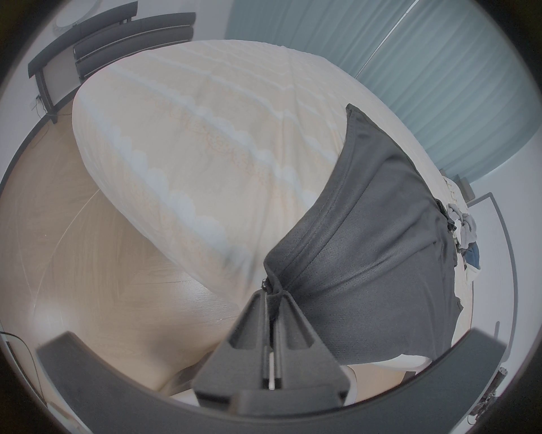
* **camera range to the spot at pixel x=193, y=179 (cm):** 9.5
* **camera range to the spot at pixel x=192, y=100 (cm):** 11.9
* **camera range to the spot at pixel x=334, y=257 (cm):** 11.3
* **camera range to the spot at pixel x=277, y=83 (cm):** 19.1
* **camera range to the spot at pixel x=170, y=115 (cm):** 10.4
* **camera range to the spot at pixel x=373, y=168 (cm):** 16.3
